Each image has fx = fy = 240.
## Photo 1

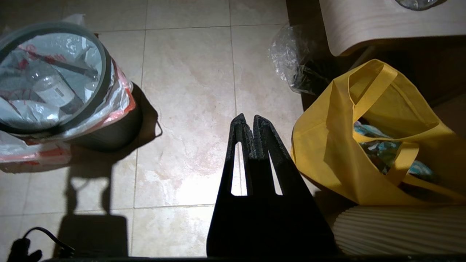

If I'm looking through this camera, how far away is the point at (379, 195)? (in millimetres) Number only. 425
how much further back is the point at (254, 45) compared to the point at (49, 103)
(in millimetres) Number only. 276
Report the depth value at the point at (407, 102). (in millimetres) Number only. 398
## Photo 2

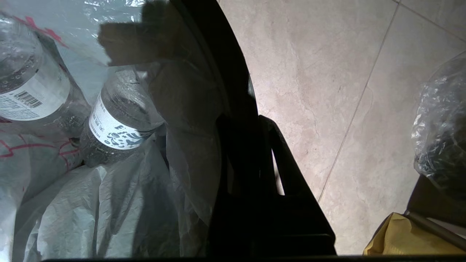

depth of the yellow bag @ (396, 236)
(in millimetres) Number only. 470
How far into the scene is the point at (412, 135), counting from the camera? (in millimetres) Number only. 484
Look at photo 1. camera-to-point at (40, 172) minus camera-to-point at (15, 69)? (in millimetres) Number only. 163
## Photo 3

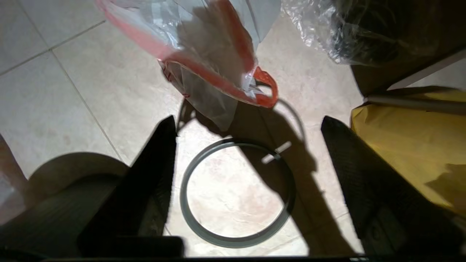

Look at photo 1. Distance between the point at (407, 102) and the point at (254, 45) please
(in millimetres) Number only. 538
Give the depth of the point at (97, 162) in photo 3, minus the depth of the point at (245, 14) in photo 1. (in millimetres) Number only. -366
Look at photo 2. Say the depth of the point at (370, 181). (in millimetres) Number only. 486
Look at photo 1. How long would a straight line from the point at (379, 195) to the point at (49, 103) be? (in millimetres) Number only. 727
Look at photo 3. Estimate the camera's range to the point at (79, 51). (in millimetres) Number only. 438
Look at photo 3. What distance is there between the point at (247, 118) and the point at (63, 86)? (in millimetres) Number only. 367
